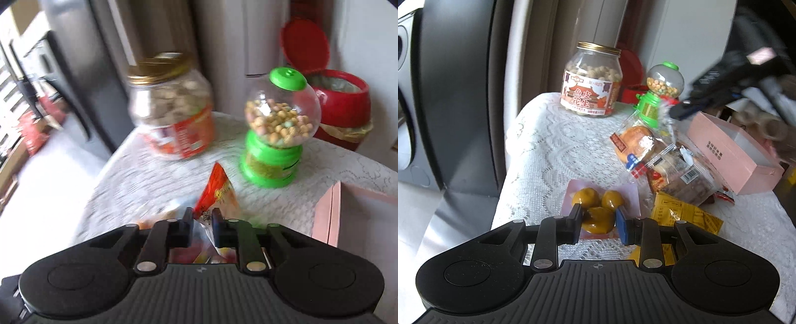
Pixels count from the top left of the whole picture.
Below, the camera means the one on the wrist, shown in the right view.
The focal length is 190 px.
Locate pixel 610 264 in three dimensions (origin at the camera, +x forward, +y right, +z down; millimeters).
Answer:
(60, 5, 36)

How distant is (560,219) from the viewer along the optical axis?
0.101 meters

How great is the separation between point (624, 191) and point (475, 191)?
79.1cm

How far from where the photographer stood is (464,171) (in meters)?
0.647

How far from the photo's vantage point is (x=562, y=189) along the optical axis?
0.625ft

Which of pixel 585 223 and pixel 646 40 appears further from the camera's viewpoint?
pixel 646 40

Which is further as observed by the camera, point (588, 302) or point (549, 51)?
point (549, 51)

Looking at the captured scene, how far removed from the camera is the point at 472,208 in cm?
70.3

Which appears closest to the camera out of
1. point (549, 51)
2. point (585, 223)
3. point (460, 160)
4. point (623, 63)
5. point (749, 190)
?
point (585, 223)

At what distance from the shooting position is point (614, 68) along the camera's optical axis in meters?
0.328

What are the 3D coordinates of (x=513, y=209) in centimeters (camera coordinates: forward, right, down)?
(15.7, -7.7, 4.2)

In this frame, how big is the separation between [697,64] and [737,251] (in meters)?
1.096

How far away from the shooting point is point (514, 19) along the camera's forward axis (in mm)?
355

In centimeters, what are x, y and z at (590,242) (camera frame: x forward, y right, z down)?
(14.6, -0.5, 6.6)

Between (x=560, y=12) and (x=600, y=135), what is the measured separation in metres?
0.613

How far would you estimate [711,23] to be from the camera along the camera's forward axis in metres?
0.662

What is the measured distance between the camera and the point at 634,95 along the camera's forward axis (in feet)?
2.181

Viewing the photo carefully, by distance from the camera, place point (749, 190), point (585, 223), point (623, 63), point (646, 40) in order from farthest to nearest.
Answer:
point (646, 40), point (623, 63), point (749, 190), point (585, 223)

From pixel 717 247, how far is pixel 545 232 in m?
0.080

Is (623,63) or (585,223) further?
(623,63)

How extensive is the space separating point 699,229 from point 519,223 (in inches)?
3.68

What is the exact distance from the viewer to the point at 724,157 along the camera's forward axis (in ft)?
0.942

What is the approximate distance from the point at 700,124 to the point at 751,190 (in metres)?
0.181
